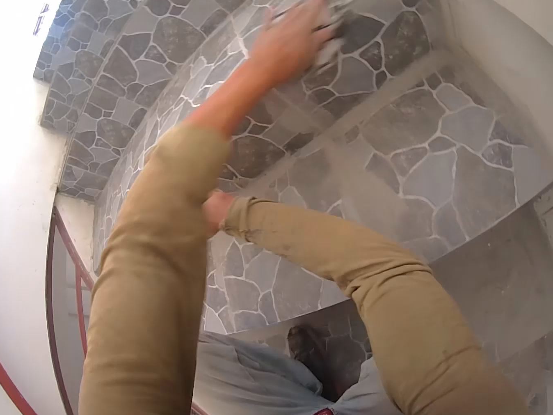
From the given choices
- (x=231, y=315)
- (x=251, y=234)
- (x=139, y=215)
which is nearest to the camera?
(x=139, y=215)

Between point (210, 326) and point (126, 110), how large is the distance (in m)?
0.710

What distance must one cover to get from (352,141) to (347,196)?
11.6cm

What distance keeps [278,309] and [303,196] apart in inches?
9.85

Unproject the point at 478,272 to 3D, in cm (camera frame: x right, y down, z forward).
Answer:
(46.9, 16.2, 44.2)

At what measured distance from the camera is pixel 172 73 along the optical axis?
2.021 feet

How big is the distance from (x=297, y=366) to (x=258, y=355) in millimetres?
107

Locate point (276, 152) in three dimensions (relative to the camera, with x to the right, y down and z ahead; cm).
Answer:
(0.0, -12.2, 55.6)

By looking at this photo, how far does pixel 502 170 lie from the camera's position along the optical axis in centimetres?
28.7

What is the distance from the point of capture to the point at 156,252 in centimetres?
22.3

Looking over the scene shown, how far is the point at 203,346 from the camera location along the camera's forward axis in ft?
1.288

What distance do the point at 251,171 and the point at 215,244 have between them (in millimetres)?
241

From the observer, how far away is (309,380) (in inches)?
19.85

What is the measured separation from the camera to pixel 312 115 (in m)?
0.479

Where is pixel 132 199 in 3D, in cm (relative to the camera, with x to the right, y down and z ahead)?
(-14.8, -0.7, 23.0)

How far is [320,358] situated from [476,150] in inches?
24.80

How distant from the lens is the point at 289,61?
0.965 feet

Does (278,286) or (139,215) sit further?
(278,286)

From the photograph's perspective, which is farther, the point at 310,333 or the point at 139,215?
the point at 310,333

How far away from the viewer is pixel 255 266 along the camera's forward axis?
58.0 centimetres

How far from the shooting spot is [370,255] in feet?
0.840

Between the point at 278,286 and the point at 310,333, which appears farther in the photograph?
the point at 310,333

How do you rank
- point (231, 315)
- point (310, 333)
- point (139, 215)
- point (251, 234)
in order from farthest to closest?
point (310, 333), point (231, 315), point (251, 234), point (139, 215)
